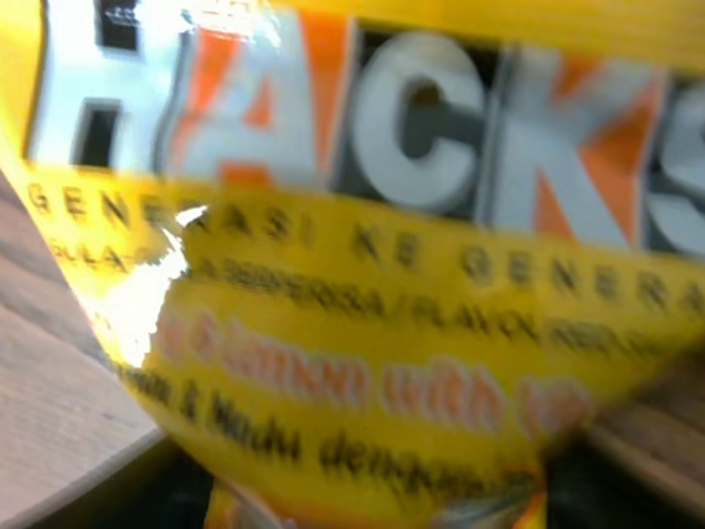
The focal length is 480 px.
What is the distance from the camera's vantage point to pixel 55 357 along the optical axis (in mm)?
112

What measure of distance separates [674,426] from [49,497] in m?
0.161

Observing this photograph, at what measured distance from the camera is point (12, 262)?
10.2cm

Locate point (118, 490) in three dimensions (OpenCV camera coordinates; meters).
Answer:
(-0.030, 0.029, 0.063)

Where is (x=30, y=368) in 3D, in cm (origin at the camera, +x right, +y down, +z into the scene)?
(-7.6, 2.5, 11.5)

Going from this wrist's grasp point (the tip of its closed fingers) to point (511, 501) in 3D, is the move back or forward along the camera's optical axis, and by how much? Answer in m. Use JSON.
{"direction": "back", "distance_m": 0.027}

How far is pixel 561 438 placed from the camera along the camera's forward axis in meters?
0.065

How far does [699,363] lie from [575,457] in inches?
1.43

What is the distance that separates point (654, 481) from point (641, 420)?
0.058 feet

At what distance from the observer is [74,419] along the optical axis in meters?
0.121

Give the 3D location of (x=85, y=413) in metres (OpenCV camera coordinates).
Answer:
(-0.065, 0.037, 0.119)

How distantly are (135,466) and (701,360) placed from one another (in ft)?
0.317

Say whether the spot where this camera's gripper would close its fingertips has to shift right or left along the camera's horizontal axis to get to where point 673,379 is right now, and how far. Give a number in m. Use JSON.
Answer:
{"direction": "right", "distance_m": 0.058}

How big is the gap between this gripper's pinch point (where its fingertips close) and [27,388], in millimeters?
86

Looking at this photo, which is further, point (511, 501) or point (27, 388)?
point (27, 388)

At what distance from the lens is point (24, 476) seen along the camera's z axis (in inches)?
5.32

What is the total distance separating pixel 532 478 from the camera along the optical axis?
66 millimetres

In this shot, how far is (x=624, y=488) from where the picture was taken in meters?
0.061

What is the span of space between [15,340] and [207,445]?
77 mm

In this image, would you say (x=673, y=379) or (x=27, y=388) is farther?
(x=27, y=388)

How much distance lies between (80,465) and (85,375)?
33 millimetres

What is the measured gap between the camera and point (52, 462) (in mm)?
130

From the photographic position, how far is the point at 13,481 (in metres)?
0.137
